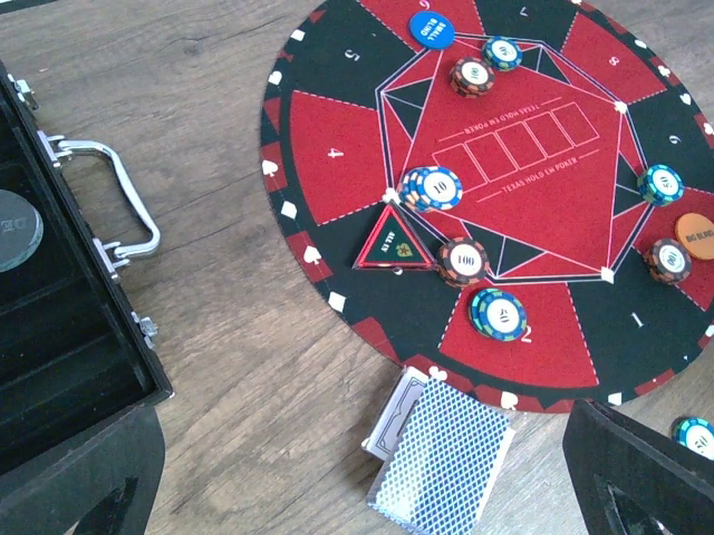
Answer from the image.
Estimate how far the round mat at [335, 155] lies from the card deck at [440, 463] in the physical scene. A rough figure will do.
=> Around 10 inches.
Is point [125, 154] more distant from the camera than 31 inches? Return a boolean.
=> False
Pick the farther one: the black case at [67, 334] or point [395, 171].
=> Point [395, 171].
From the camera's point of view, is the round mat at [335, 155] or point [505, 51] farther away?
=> Point [505, 51].
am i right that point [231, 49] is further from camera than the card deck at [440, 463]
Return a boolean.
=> True
